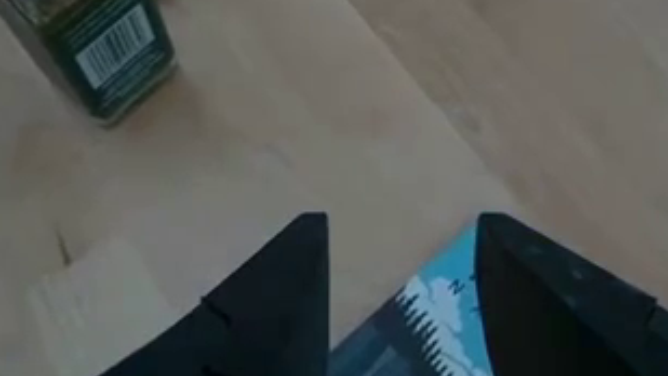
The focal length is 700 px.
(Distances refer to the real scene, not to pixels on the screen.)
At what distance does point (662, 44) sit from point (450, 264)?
0.14 metres

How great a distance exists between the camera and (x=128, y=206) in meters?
0.27

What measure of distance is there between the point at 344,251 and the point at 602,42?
0.14 meters

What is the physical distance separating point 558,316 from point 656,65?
25.4cm

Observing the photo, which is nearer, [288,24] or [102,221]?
[102,221]

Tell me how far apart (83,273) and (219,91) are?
0.09 metres

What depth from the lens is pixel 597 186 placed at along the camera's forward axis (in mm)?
275

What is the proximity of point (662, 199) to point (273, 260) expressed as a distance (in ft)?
0.76

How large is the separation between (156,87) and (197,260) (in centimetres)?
7.4

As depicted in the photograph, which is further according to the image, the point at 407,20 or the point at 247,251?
the point at 407,20

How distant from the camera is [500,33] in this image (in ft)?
0.97

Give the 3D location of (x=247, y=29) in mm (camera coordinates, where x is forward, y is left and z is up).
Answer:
(296, 37, 68)

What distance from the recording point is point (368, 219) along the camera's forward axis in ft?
0.88

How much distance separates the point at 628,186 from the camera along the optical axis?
10.82 inches

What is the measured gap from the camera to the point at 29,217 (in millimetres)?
267

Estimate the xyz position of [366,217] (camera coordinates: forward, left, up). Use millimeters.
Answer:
(269, -12, -11)

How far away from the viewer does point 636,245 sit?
26.7 centimetres

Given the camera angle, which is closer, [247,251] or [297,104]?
[247,251]

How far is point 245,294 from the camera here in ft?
0.25

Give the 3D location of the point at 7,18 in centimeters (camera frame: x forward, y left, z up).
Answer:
(22.6, 10.8, 5.6)

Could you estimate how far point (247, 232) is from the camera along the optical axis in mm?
267
